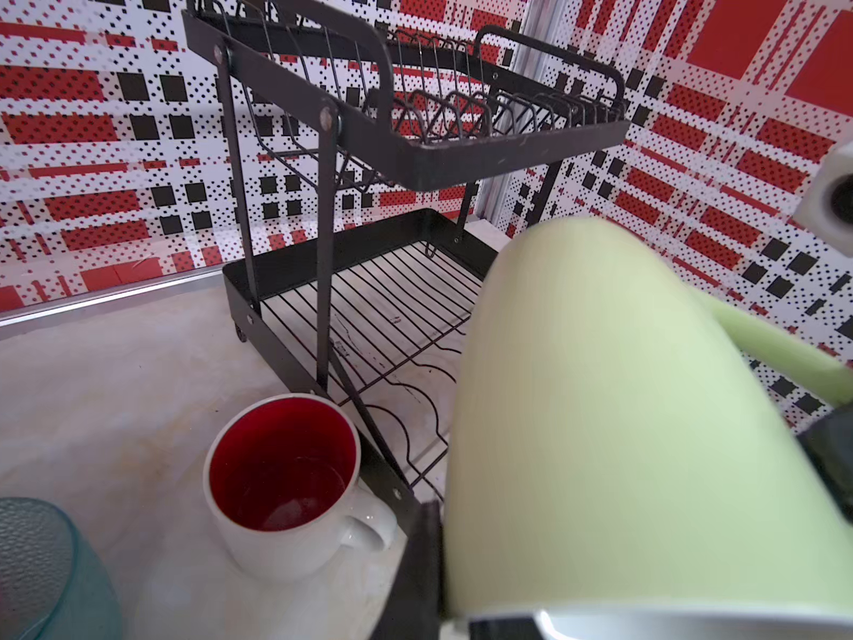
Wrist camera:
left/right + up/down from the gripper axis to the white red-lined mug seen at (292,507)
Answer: left by 11.5 cm / down by 14.3 cm
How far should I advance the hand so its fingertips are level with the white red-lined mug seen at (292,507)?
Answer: 11.1 cm
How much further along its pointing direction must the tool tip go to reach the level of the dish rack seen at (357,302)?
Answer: 33.7 cm
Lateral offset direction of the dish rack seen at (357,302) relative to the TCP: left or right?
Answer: left
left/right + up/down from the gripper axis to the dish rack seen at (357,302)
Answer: left by 11.7 cm / down by 9.4 cm
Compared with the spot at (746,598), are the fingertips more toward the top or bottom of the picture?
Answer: top
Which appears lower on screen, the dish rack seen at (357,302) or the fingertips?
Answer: the fingertips
